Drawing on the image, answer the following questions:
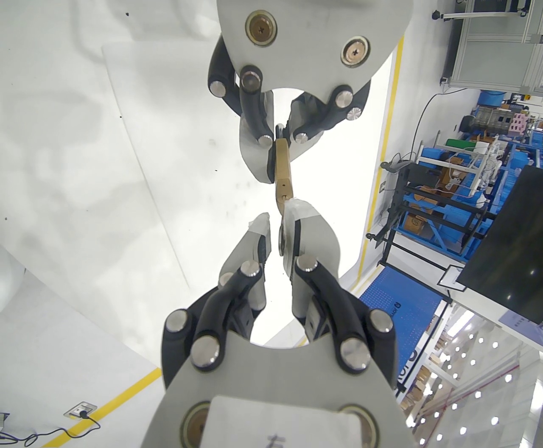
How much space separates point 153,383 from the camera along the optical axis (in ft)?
4.201

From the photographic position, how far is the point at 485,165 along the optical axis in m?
2.211

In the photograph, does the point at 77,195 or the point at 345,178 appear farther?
the point at 345,178

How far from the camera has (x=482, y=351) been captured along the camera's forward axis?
3434 mm

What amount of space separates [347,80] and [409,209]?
2.791 meters

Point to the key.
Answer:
[280, 242]

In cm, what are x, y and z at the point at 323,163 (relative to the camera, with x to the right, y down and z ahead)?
(8.6, -9.2, 36.5)

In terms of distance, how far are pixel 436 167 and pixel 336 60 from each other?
344.9 cm

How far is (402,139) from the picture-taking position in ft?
7.488

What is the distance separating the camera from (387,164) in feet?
6.713

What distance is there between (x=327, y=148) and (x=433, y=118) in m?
3.379

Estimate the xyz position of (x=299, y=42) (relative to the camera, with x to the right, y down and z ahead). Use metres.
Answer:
(0.010, -0.073, 0.082)

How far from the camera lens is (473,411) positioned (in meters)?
3.241

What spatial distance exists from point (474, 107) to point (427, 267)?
424.6 centimetres

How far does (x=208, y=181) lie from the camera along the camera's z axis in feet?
0.790

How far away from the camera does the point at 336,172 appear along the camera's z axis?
407mm

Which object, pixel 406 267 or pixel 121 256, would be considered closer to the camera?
pixel 121 256

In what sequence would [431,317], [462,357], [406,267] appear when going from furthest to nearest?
[462,357] → [406,267] → [431,317]
